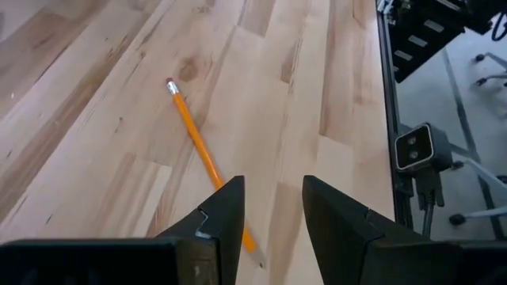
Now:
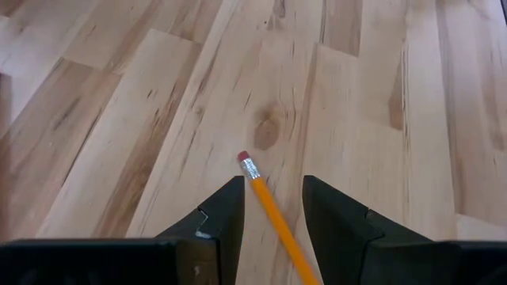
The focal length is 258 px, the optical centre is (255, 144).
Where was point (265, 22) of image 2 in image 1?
[198, 8]
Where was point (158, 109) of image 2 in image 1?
[112, 48]
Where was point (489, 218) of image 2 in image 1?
[342, 141]
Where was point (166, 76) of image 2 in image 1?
[121, 30]
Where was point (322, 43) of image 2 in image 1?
[239, 25]
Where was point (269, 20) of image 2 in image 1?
[202, 7]
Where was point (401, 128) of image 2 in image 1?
[288, 82]
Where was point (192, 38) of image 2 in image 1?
[143, 9]
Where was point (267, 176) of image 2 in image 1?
[185, 96]
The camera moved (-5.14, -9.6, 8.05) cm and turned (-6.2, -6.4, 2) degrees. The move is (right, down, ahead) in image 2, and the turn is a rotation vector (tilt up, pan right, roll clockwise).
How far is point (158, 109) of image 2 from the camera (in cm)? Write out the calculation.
Match in image 1: (112, 48)
Lens distortion: small
Without the rotation = (112, 48) rotated by (6.2, 6.4, -2) degrees = (139, 26)
Disparity in y = 26 - 109 = -83 px
Pixels from centre = 26 - 144 = -118 px
Depth = (focal length * move down - pixels from centre * move ahead) / disparity = (258 * (-9.6) - (-118) * 8.05) / (-83) = (-2476.8 - (-949.9)) / (-83) = -1526.9 / (-83) = 18.4 cm
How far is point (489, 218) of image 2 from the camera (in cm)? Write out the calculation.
Match in image 1: (342, 141)
Lens distortion: small
Without the rotation = (342, 141) rotated by (6.2, 6.4, -2) degrees = (376, 108)
Disparity in x = 376 - 489 = -113 px
Pixels from centre = 376 - 255 = 121 px
Depth = (focal length * move right - pixels from centre * move ahead) / disparity = (258 * (-5.14) - 121 * 8.05) / (-113) = (-1326.12 - 974.05) / (-113) = -2300.17 / (-113) = 20.4 cm
